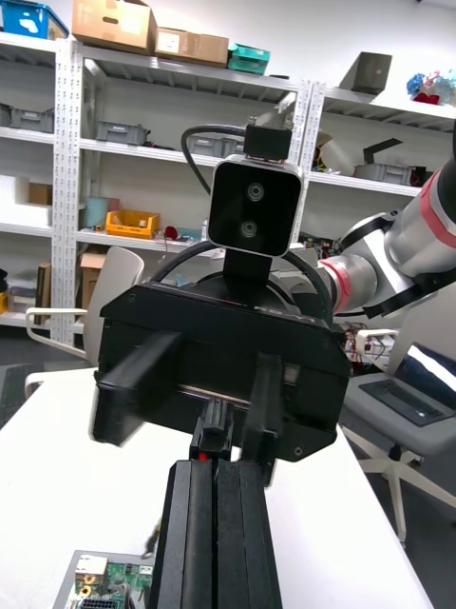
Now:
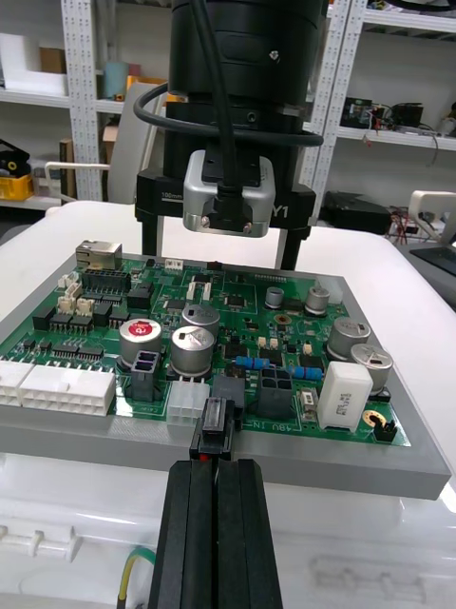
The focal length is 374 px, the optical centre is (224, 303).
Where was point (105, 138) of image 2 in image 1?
[83, 264]
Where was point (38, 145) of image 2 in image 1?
[17, 263]
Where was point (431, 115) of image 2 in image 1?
hidden
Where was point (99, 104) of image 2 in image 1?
[79, 234]
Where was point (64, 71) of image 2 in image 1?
[49, 203]
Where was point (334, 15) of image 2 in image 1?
hidden
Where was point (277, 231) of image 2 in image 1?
hidden
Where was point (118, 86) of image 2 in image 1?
[98, 217]
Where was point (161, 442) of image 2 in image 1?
out of view
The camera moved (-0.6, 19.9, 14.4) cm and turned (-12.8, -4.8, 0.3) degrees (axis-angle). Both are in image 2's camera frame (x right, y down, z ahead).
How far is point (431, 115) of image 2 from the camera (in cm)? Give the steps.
Same point in image 1: hidden, so can't triangulate
Depth: about 232.7 cm
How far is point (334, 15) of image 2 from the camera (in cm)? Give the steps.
Same point in image 1: hidden, so can't triangulate
Depth: about 193.1 cm
